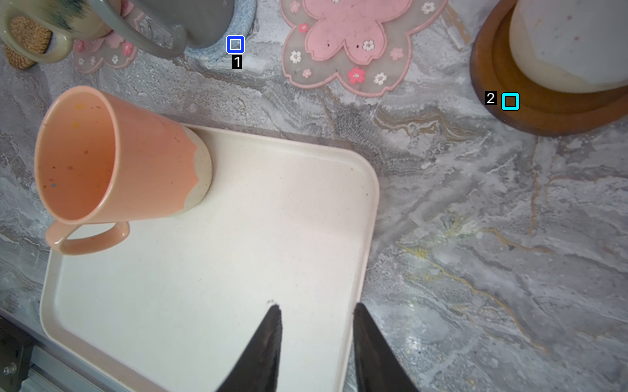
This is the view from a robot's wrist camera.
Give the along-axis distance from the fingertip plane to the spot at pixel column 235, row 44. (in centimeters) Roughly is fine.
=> About 21 cm, forward only.
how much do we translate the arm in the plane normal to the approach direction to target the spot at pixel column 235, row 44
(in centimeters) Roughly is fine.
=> Shift 8 cm to the left and 11 cm up.
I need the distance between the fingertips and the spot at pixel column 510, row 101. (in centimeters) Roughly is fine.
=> About 19 cm.
